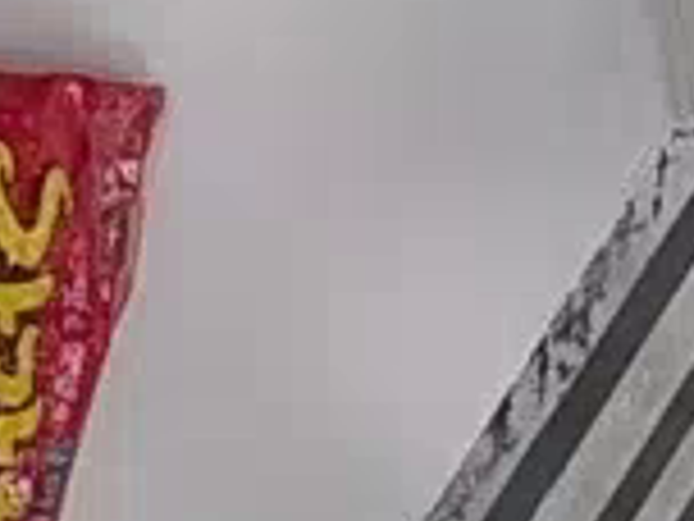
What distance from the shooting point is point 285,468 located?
50.9cm

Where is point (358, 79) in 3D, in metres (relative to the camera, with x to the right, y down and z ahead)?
(0.003, -0.079, 0.441)

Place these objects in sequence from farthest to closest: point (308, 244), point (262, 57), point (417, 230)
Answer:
1. point (417, 230)
2. point (308, 244)
3. point (262, 57)

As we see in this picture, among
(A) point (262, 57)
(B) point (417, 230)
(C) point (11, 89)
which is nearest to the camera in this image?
(C) point (11, 89)

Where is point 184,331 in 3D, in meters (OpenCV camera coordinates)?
(-0.068, 0.030, 0.410)

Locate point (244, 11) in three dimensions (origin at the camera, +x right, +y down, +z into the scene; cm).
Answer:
(-3.9, -9.4, 37.2)

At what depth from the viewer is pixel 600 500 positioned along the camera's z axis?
3.570m

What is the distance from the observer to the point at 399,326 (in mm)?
544

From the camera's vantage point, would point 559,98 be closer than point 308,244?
No

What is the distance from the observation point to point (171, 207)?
378 mm

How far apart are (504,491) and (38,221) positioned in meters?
2.722

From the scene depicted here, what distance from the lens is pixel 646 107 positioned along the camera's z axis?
0.681 metres

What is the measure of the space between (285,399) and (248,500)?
0.179 ft

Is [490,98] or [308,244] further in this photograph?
[490,98]

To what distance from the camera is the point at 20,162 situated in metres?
0.281

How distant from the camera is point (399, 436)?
58.8 centimetres

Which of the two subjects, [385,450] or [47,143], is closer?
[47,143]

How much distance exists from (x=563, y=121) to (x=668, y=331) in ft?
9.735

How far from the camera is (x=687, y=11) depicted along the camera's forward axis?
2.074 ft

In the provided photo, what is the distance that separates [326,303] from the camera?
0.483m

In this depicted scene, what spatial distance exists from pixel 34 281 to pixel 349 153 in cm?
19.1

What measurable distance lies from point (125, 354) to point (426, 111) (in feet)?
0.640

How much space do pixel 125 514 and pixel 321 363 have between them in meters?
0.127
